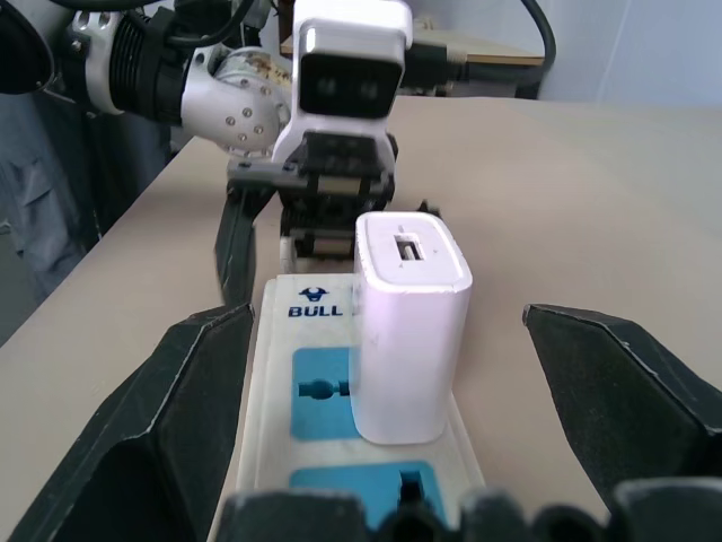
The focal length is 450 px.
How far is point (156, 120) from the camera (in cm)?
27.1
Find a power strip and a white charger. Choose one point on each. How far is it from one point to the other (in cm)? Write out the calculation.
Power strip: at (301, 440), depth ≈ 12.3 cm
White charger: at (412, 285), depth ≈ 11.1 cm
Difference across the image ≈ 5.2 cm
Depth difference = 12.3 - 11.1 = 1.2 cm
Total distance = sqrt(difference across the image^2 + depth difference^2) = sqrt(5.2^2 + 1.2^2) = 5.3 cm
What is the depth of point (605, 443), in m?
0.075
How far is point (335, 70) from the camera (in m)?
0.178
